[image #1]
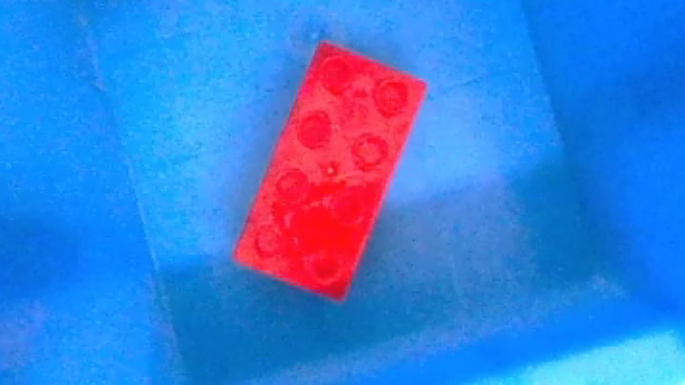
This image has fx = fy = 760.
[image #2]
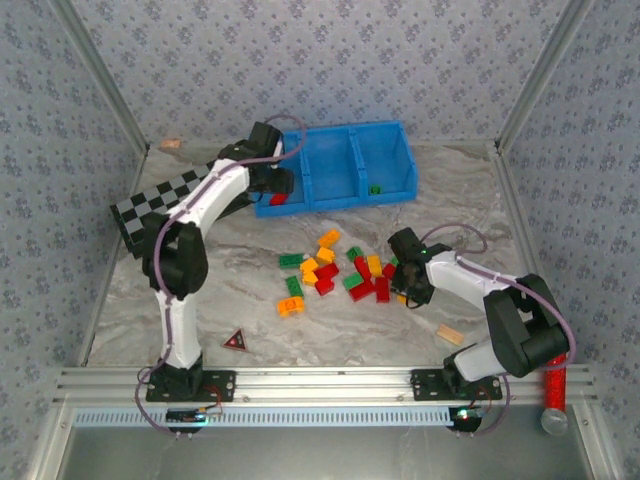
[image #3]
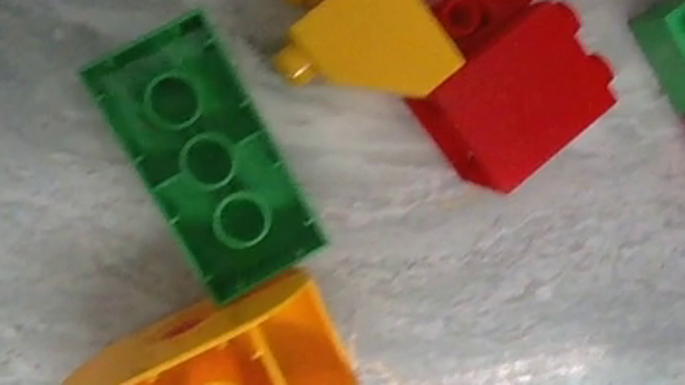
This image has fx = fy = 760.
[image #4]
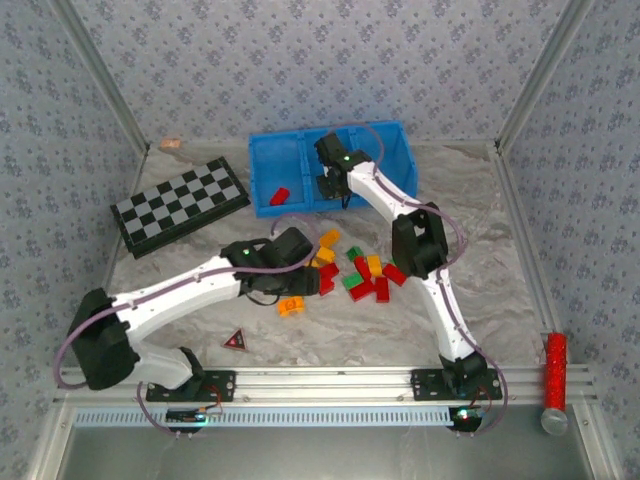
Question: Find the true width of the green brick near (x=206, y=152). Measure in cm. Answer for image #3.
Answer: approx. 3.1 cm

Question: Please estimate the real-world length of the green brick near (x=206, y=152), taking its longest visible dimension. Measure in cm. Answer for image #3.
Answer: approx. 6.3 cm

